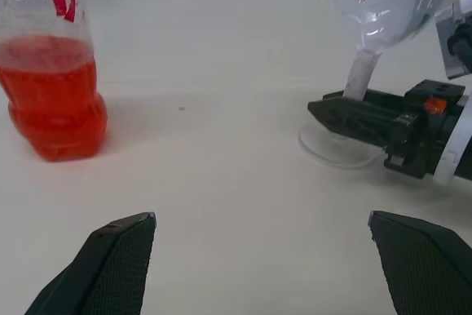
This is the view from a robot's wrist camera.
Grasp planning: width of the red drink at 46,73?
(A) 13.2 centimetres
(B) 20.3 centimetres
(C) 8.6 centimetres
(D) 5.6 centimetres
(D)
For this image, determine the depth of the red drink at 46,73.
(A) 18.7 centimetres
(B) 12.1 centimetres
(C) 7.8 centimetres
(A)
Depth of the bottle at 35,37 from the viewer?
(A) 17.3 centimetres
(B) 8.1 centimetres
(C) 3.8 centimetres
(A)
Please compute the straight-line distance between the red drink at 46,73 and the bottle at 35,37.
2.1 centimetres.
